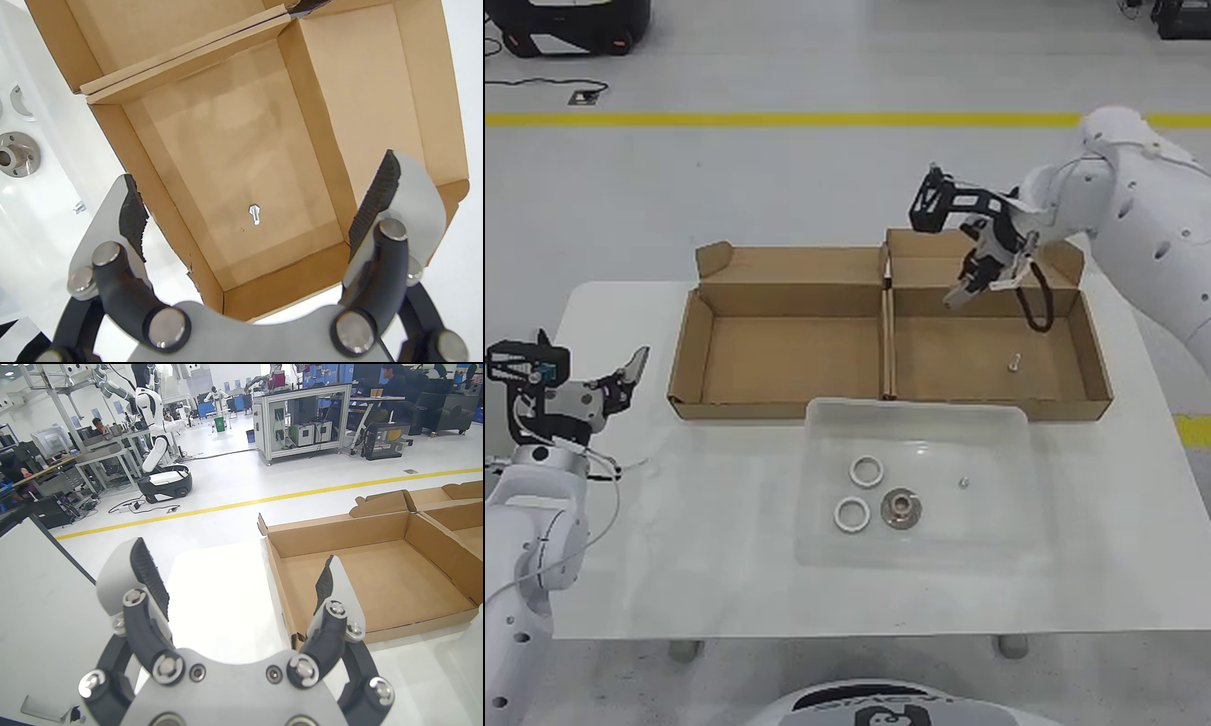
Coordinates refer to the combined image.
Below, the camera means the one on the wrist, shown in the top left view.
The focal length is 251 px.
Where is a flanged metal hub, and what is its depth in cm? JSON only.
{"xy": [11, 152], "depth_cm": 27.1}
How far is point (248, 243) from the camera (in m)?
0.362
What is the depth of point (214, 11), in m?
0.277
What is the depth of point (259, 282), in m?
0.371
